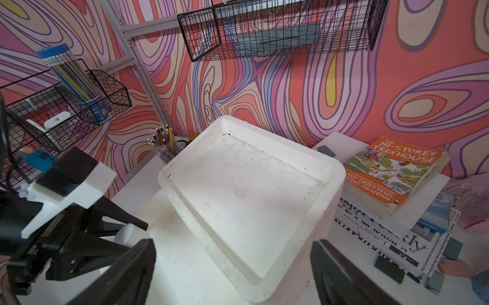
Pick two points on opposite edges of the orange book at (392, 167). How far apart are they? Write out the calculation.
Real span: about 14.8 cm
Edge pixels: (371, 144), (415, 192)
Apparent span = sqrt((415 - 371)^2 + (192 - 144)^2) = 65 px
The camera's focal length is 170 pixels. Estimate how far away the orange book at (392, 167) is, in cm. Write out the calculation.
Depth = focal length * real span / apparent span = 170 * 14.8 / 65 = 38.7 cm
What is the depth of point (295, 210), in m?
0.24
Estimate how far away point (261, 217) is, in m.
0.24
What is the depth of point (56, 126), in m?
0.43
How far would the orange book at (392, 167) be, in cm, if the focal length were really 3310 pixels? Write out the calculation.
Depth = focal length * real span / apparent span = 3310 * 14.8 / 65 = 753.7 cm
